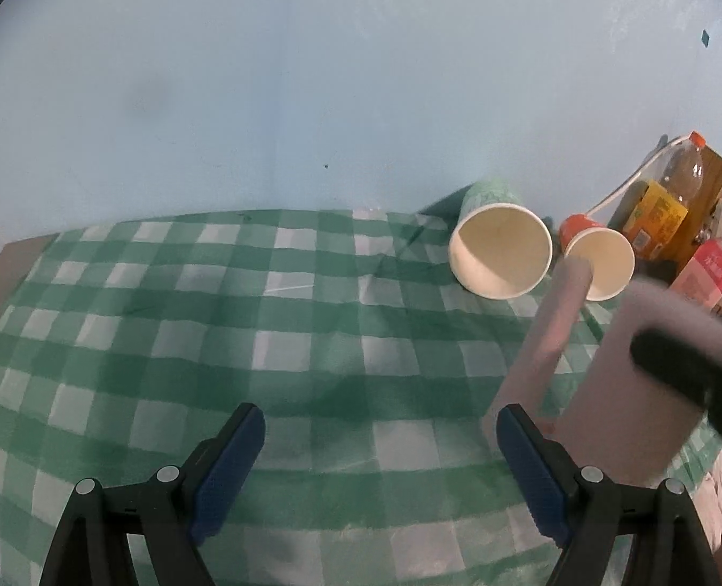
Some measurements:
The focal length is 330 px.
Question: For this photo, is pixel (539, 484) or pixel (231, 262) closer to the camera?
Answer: pixel (539, 484)

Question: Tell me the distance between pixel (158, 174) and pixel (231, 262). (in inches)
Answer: 4.8 inches

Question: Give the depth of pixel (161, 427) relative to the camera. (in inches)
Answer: 5.6 inches

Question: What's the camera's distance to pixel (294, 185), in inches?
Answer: 11.6 inches

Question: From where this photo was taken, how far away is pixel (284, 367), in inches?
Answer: 7.3 inches

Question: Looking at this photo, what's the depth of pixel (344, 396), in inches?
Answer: 7.0 inches

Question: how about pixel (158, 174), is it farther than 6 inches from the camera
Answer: yes

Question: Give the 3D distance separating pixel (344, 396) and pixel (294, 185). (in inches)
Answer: 8.1 inches

